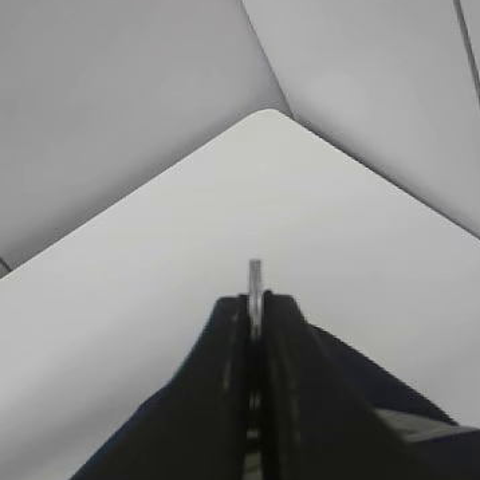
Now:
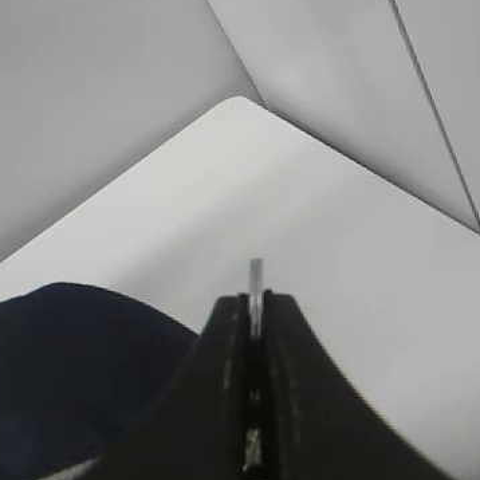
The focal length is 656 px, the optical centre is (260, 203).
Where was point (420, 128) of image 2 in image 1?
[473, 164]
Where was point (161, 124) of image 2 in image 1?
[191, 130]
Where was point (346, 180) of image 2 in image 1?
[386, 202]
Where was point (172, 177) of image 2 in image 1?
[205, 185]
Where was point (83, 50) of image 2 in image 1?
[124, 57]
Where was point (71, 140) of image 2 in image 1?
[105, 142]
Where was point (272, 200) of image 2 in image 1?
[312, 216]
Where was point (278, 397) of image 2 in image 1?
on the gripper
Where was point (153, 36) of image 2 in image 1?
[191, 47]
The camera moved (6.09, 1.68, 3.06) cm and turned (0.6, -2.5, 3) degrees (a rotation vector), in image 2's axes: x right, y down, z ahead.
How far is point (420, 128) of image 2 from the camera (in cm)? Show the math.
Match in image 1: (473, 164)
Lens distortion: small
Without the rotation = (473, 164) rotated by (-0.6, 2.5, -3) degrees = (503, 158)
Parallax in x = 503 - 420 = 83 px
Pixels from centre = 503 - 260 = 243 px
Depth = (focal length × move right - pixels from centre × move ahead) / parallax = (656 × 6.09 - 243 × 3.06) / 83 = (3995.04 - 743.58) / 83 = 3251.46 / 83 = 39.2 cm
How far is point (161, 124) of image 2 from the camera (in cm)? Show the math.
Match in image 1: (191, 130)
Lens distortion: small
Without the rotation = (191, 130) rotated by (-0.6, 2.5, -3) degrees = (216, 140)
Parallax in x = 216 - 161 = 55 px
Pixels from centre = 216 - 260 = -44 px
Depth = (focal length × move right - pixels from centre × move ahead) / parallax = (656 × 6.09 - (-44) × 3.06) / 55 = (3995.04 - (-134.64)) / 55 = 4129.68 / 55 = 75.1 cm
